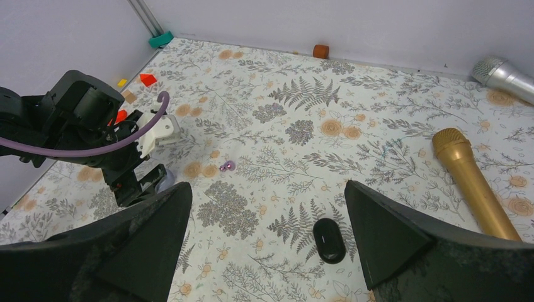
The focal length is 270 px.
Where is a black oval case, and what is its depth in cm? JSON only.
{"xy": [329, 240], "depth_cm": 39.3}
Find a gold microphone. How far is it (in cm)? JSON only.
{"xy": [472, 182], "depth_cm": 37.7}
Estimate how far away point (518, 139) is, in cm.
42.3
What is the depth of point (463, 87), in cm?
49.9
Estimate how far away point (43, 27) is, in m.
0.648
